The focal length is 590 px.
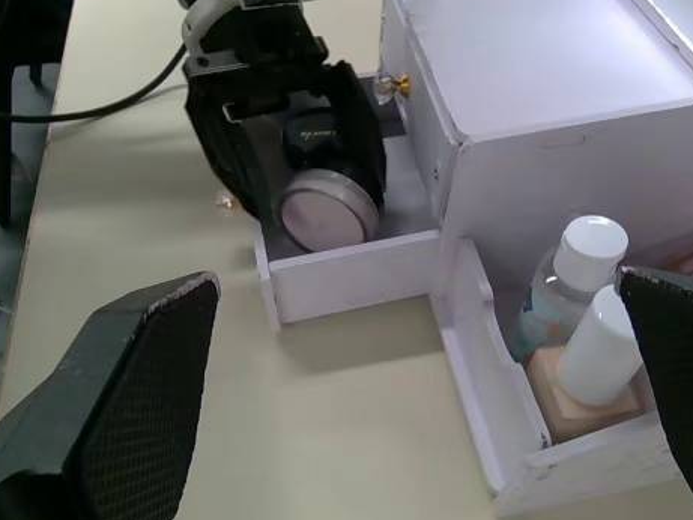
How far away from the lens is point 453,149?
24.1 centimetres

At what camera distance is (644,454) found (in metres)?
0.23

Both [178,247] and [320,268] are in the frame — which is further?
[178,247]

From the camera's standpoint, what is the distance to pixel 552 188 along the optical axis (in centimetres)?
26.4

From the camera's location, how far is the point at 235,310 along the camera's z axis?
1.079ft

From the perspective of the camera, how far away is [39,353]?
31.3cm

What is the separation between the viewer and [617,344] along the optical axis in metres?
0.19

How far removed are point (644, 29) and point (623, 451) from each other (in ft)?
0.68

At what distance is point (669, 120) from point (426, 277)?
0.14 m

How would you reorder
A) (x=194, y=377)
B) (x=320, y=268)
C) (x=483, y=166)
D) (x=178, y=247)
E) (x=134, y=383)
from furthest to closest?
(x=178, y=247)
(x=320, y=268)
(x=483, y=166)
(x=194, y=377)
(x=134, y=383)

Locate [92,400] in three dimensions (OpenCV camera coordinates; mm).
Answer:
(-26, 15, 63)

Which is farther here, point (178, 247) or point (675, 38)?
point (178, 247)

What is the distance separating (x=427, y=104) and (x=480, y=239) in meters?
0.07

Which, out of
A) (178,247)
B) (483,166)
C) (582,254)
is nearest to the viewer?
(582,254)

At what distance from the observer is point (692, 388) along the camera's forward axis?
0.269 feet

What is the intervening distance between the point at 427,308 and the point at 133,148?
9.10 inches

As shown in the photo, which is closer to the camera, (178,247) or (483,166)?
(483,166)

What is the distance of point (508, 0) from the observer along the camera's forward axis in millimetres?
309

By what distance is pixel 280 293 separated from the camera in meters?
0.29

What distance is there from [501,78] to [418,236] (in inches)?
3.22

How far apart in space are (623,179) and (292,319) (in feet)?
0.58

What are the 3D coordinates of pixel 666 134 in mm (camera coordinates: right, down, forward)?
(140, -55, 251)

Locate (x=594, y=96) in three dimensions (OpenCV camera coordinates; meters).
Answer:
(0.108, -0.071, 0.252)
